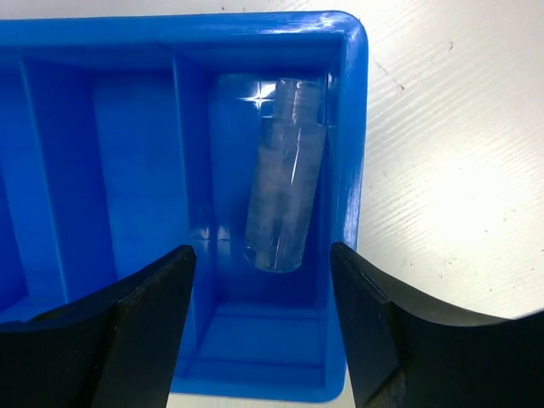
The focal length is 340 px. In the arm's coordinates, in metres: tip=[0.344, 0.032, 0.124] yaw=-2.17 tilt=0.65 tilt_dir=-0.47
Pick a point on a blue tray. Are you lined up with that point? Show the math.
Blue tray: pixel (131, 115)
Going straight down, the gripper lands at: (275, 214)
Offset right in the picture ≈ -0.103 m
Offset up in the picture ≈ 0.064 m
Picture right, in the arm's axes = (cos(yaw), sin(yaw)) = (cos(-2.17), sin(-2.17)) = (-0.564, -0.826)
Picture up, in the arm's axes = (-sin(yaw), cos(yaw)) = (0.826, -0.564)
Move = offset right · picture right + offset up · picture up = -0.103 · (-0.564, -0.826) + 0.064 · (0.826, -0.564) = (0.111, 0.049) m
New position = tip + move = (0.344, 0.032) + (0.111, 0.049) = (0.455, 0.081) m
Distance to move = √(0.111² + 0.049²) = 0.121 m
Lined up (within 0.02 m)? 0.121 ≥ 0.02, so no
